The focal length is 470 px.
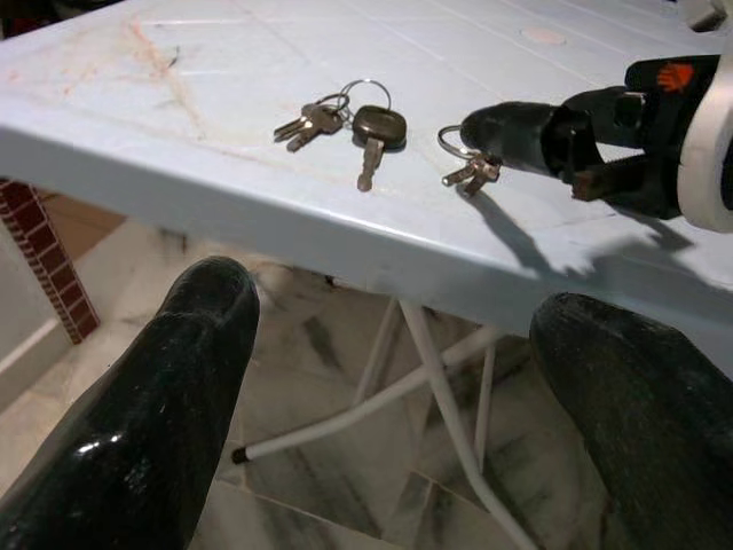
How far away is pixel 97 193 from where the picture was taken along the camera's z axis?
0.265m

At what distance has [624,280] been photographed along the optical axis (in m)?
0.215

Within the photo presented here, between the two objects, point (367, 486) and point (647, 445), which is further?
point (367, 486)

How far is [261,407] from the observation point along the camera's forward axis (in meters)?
0.898

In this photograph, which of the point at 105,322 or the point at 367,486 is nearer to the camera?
the point at 367,486

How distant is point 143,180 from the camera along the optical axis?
248 millimetres

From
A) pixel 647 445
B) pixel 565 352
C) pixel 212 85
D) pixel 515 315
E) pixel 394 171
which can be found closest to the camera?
pixel 647 445

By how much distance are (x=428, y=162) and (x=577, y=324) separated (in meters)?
0.200

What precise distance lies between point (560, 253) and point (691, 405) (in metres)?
0.174

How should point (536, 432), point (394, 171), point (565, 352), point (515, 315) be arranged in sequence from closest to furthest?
point (565, 352)
point (515, 315)
point (394, 171)
point (536, 432)

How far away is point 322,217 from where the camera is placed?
0.229 m

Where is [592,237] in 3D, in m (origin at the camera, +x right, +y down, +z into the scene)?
(0.114, -0.016, 0.237)

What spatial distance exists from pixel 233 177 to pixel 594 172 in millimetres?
169

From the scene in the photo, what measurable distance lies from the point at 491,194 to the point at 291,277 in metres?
0.917

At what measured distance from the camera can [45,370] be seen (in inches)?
34.93

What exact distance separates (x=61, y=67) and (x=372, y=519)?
0.786 meters

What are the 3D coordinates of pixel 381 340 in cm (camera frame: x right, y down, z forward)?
(2.7, 15.2, 99.9)

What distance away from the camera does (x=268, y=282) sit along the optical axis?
111.2cm

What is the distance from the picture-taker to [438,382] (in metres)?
0.588

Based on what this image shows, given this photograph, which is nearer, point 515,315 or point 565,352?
point 565,352

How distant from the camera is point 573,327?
0.088 m

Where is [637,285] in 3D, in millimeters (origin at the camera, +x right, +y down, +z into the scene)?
(123, 7, 212)

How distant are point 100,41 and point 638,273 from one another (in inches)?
15.58
